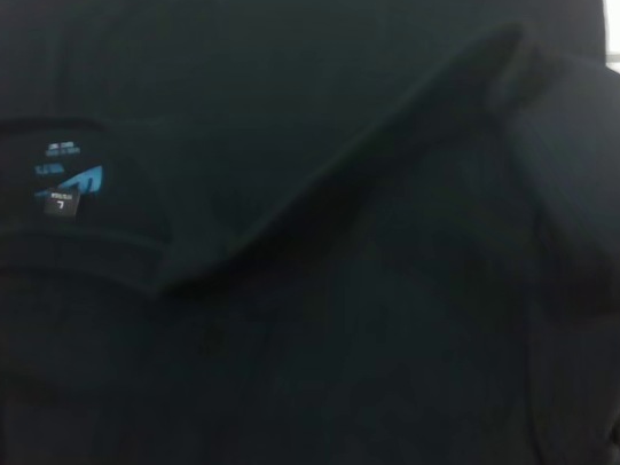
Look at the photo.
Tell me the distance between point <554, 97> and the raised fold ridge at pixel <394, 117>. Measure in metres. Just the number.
0.064
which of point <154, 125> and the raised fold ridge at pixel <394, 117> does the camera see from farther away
point <154, 125>
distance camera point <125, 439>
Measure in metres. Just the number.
0.252
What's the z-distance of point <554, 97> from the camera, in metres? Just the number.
0.282
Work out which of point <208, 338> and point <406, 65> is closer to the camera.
point <208, 338>
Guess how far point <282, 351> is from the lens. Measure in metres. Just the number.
0.255
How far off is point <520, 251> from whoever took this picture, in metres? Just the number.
0.250
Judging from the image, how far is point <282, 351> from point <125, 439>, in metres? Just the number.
0.065
